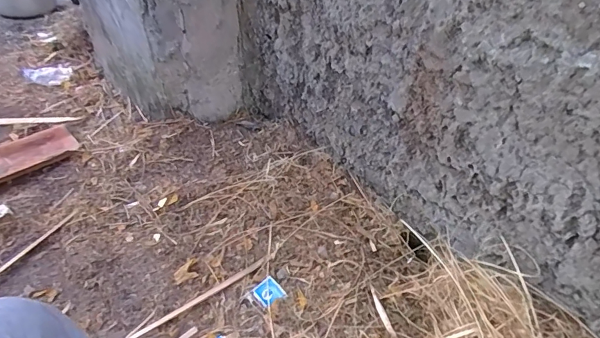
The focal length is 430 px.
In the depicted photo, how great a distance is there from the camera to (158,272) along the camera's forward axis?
3.508 ft

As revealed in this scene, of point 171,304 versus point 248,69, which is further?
point 248,69

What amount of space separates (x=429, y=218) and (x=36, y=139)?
129.9 cm

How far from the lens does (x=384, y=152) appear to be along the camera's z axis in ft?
3.770

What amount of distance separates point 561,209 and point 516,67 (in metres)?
0.296

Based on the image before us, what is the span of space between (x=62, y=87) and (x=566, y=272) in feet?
5.988

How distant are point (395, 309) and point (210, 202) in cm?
57.4

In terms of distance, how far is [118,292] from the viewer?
3.392ft

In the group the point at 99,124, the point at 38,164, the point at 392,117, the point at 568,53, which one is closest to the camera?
the point at 568,53

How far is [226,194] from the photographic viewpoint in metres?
1.222

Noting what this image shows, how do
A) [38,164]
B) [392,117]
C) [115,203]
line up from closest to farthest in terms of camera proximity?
1. [392,117]
2. [115,203]
3. [38,164]

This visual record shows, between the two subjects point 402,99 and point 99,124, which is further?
point 99,124

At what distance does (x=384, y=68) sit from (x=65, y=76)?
1.378 metres

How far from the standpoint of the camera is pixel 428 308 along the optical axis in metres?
0.902

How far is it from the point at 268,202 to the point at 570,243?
71.3cm

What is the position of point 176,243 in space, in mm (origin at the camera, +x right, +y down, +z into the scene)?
(-322, 194, 1123)

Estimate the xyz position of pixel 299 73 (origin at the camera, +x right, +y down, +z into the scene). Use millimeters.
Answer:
(-3, -281, 1264)

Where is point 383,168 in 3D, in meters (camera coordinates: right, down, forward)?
(0.229, -0.001, 1.173)

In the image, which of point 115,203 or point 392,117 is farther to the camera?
point 115,203

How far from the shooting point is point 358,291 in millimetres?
1001

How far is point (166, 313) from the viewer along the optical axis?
99.2 centimetres

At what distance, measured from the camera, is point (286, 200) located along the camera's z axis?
3.961 ft

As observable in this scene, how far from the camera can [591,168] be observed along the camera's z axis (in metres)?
0.800
